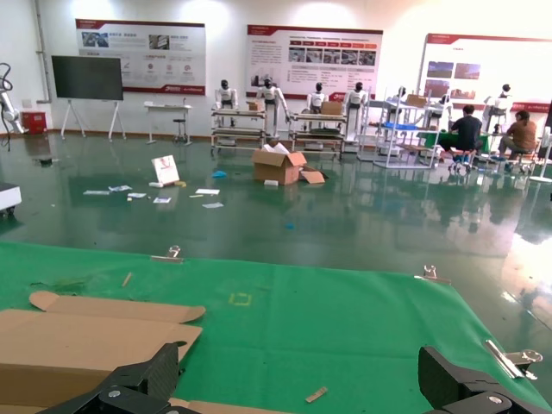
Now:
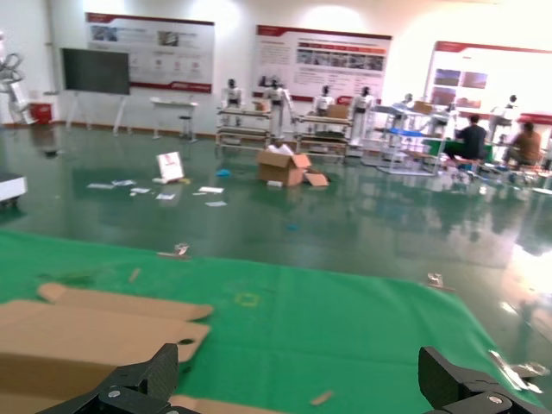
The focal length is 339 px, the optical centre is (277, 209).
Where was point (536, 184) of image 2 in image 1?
[533, 172]
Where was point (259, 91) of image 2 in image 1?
[252, 91]
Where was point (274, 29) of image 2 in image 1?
[265, 28]
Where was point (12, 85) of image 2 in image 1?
[4, 95]
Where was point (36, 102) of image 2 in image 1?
[30, 111]
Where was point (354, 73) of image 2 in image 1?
[347, 69]
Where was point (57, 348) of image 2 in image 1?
[46, 356]
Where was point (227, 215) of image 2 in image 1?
[224, 216]
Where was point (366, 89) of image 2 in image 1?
[359, 84]
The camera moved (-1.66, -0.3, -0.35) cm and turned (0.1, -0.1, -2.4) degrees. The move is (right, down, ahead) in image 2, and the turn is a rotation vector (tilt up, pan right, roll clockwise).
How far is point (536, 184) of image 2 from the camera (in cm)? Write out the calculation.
Match in image 1: (533, 172)
Lens distortion: small
Corrected for the turn = (533, 172) rotated by (-0.1, 0.1, 2.4) degrees = (535, 183)
Parallax in x = 535 − 536 = -1 px, too small to triangulate
Estimated depth ≈ 590.9 cm
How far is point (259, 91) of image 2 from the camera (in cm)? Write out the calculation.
Match in image 1: (252, 91)
Lens distortion: small
Corrected for the turn = (252, 91) rotated by (-0.1, 0.1, 2.4) degrees = (258, 91)
Parallax in x = 258 − 259 = -1 px, too small to triangulate
Estimated depth ≈ 715.9 cm
